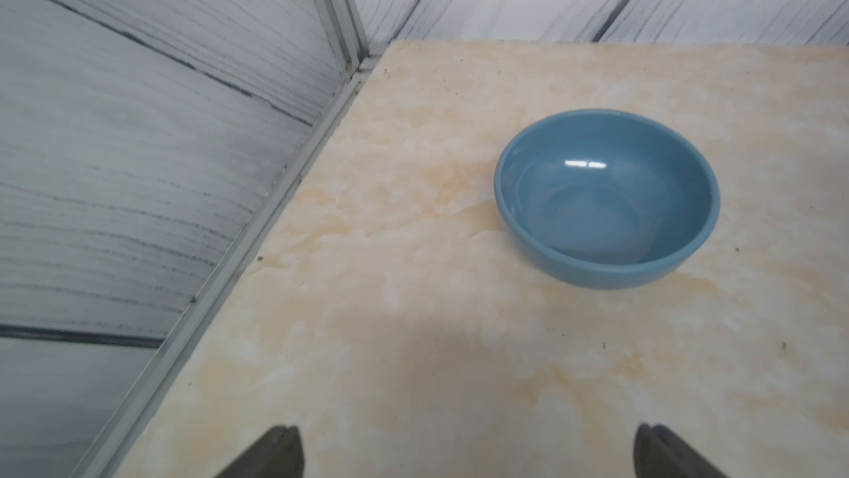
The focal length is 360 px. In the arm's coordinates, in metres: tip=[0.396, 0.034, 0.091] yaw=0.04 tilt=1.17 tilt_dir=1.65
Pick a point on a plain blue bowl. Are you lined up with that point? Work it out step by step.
Plain blue bowl: pixel (605, 198)
Going straight down, the gripper lands at: (467, 476)
Offset right in the picture ≈ 0.095 m
Offset up in the picture ≈ 0.141 m
Picture right, in the arm's axes = (cos(yaw), sin(yaw)) = (cos(0.04), sin(0.04)) = (0.999, 0.040)
Picture up, in the arm's axes = (-sin(yaw), cos(yaw)) = (-0.040, 0.999)
Move = offset right × picture right + offset up × picture up = 0.095 × (0.999, 0.040) + 0.141 × (-0.040, 0.999) = (0.089, 0.145) m
New position = tip + move = (0.396, 0.034) + (0.089, 0.145) = (0.485, 0.179) m
Length of the move = √(0.089² + 0.145²) = 0.170 m
Lined up (within 0.02 m)? 0.170 ≥ 0.02, so no
